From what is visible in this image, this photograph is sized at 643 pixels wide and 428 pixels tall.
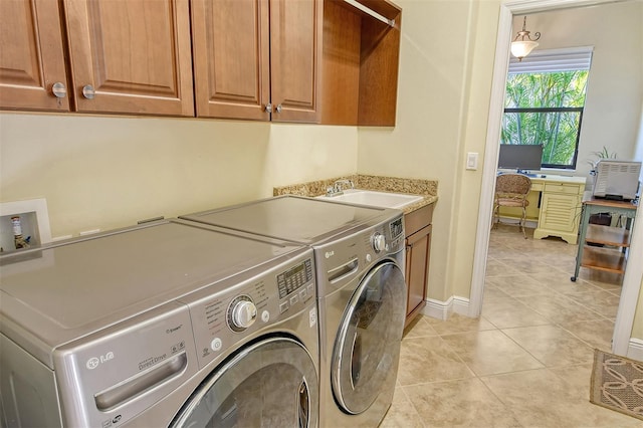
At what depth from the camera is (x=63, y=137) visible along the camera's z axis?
1.24 m

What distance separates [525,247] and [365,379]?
12.5 ft

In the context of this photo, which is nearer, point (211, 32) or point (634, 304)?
point (211, 32)

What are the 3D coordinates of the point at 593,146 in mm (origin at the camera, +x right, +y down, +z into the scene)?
(3472, -866, 4824)

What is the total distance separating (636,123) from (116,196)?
5.56m

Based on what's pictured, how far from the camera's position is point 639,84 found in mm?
4422

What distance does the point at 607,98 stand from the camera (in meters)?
4.66

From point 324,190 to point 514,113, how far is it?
428cm

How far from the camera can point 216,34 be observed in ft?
4.16

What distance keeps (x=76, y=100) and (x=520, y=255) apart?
14.6 feet

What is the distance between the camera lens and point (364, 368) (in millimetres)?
1492

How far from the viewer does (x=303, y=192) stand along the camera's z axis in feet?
7.75

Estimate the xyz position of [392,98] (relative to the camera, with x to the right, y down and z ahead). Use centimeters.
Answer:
(51, -83, 271)

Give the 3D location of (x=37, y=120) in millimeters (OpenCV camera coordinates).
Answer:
(-880, -291, 1171)

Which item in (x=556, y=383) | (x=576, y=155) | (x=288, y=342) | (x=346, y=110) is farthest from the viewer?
(x=576, y=155)

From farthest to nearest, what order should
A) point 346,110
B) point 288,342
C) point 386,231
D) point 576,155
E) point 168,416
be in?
point 576,155 > point 346,110 > point 386,231 > point 288,342 > point 168,416

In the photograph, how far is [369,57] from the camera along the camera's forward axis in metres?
2.77

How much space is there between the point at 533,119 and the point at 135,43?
569 centimetres

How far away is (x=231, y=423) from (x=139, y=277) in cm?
40

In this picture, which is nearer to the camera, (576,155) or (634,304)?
(634,304)

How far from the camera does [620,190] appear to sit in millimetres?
3232

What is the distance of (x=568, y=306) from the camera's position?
3.01m

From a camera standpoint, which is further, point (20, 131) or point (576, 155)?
point (576, 155)
